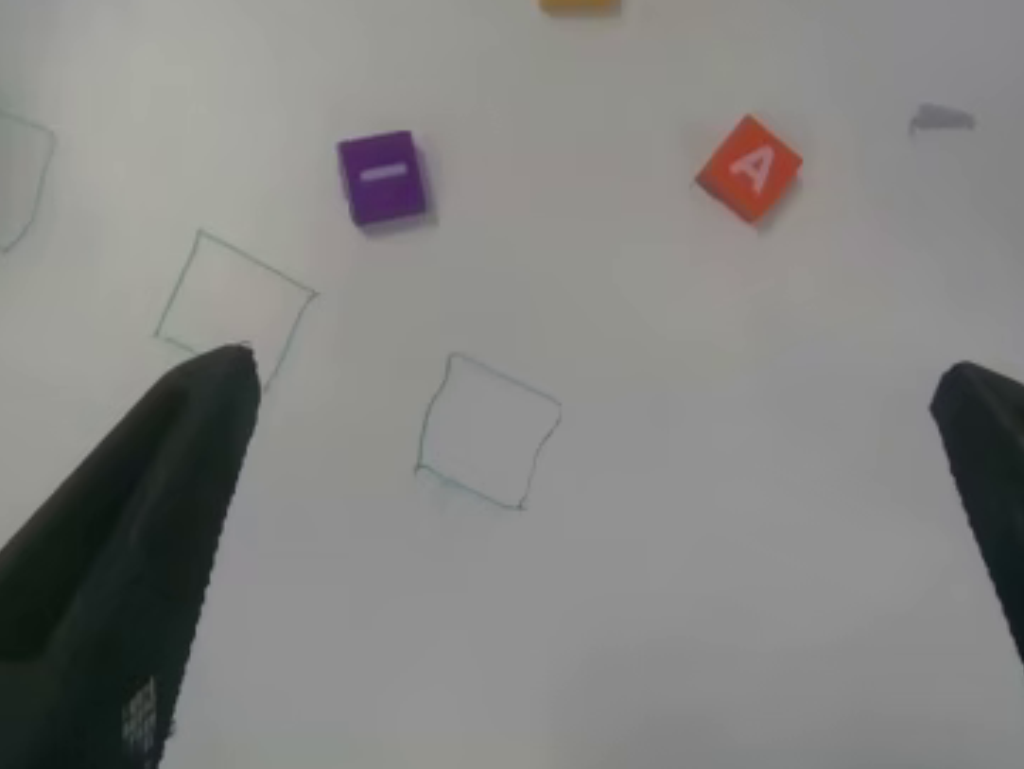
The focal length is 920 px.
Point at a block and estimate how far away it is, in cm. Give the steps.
Location: (747, 174)
Opposite edges: (726, 202), (775, 140)
Size in pixels = sqrt((775 - 726)^2 + (202 - 140)^2) = 79 px
Real size: about 3.2 cm
Distance from the camera = focal length * real size / size in pixels = 920 * 3.2 / 79 = 37.3 cm
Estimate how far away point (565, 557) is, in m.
0.373
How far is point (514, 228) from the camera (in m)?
0.376
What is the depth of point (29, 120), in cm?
36.1
